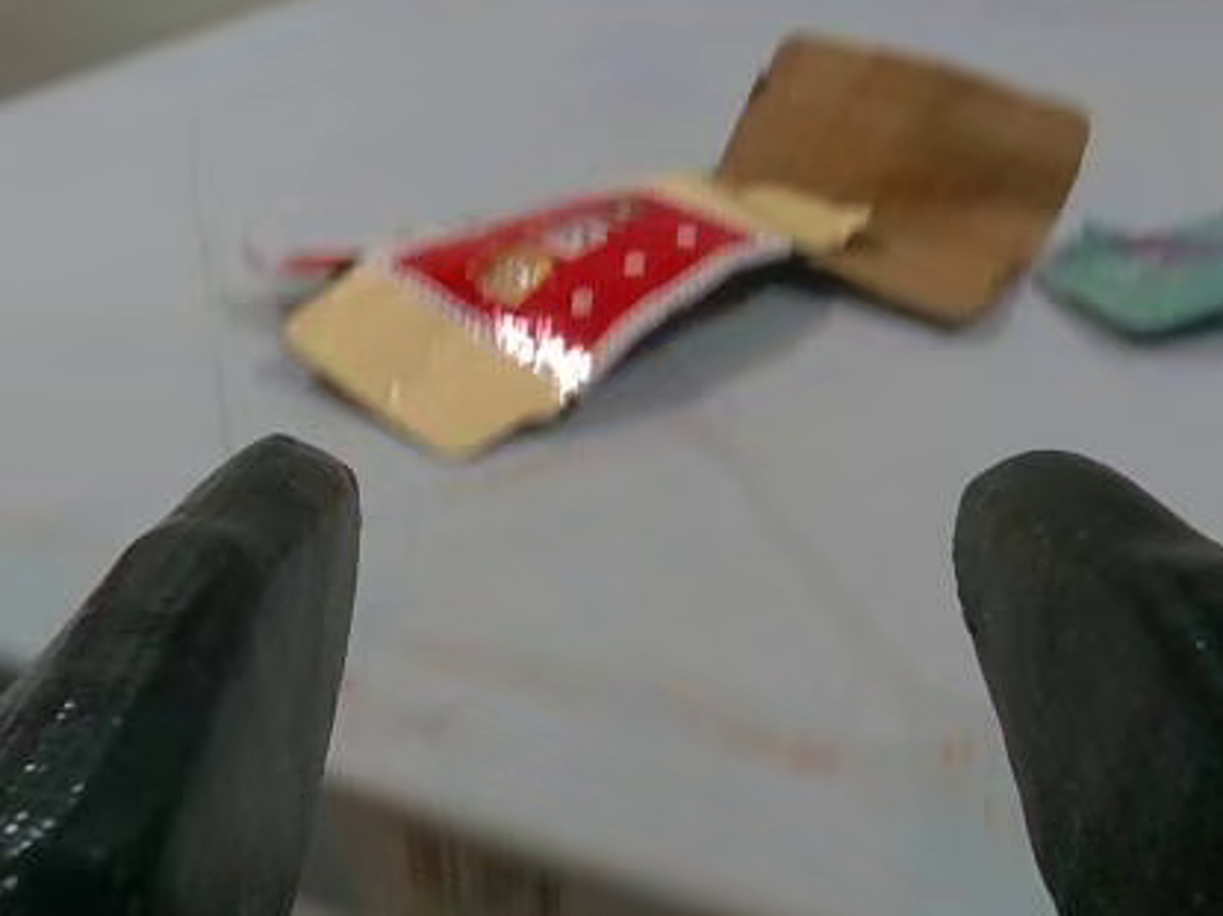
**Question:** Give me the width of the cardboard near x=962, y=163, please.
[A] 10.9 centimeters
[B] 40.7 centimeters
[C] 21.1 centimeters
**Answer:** A

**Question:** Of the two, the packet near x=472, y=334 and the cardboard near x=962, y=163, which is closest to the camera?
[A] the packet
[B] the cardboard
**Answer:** A

